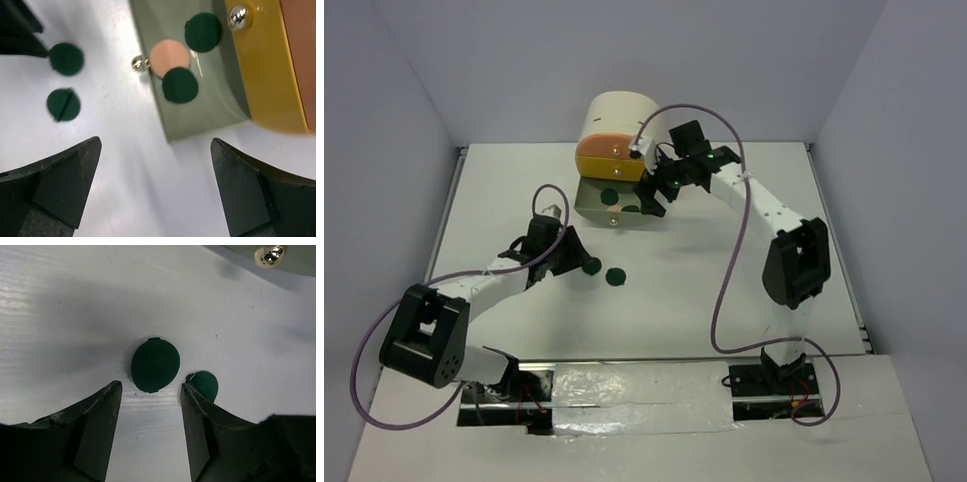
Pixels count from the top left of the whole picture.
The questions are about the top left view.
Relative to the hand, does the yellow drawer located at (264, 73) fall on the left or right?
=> Confirmed: right.
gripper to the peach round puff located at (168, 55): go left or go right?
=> For the peach round puff located at (168, 55), it's right.
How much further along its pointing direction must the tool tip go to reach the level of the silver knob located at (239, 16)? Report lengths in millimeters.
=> Estimated 96 mm.
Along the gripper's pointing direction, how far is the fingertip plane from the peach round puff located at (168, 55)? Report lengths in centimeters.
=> 16.6 cm ahead.
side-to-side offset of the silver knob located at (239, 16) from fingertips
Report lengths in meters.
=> For the silver knob located at (239, 16): 0.073 m to the right.
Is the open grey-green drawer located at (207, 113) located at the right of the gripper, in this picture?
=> Yes
